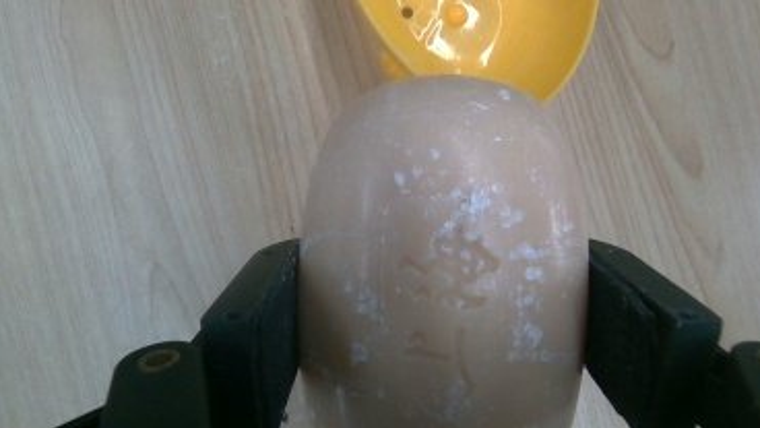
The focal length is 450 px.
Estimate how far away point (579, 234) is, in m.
0.08
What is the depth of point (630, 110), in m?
0.18
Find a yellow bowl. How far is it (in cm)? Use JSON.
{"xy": [492, 27], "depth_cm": 16.5}
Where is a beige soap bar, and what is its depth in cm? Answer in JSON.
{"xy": [442, 265], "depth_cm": 7.3}
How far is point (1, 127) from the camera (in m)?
0.18
